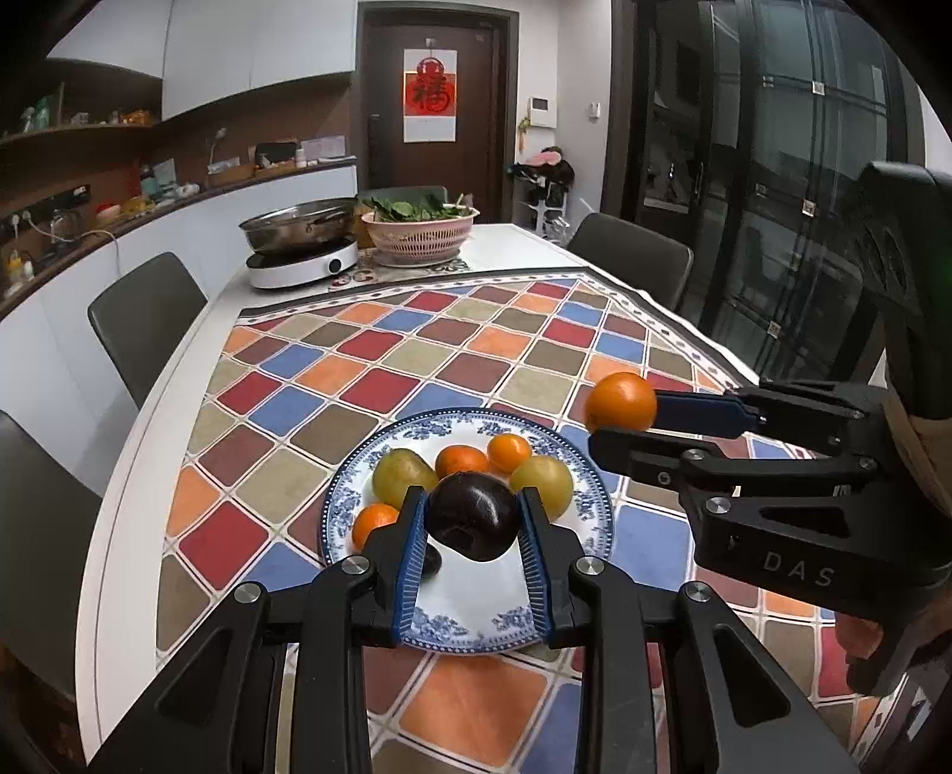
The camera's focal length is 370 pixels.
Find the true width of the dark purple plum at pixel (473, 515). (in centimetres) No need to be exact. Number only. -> 3
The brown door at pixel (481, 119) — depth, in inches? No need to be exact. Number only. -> 72
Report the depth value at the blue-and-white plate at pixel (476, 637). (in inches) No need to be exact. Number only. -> 7
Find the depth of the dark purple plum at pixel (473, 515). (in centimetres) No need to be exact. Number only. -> 10
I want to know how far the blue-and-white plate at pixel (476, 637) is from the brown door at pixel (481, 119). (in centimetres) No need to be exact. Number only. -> 256
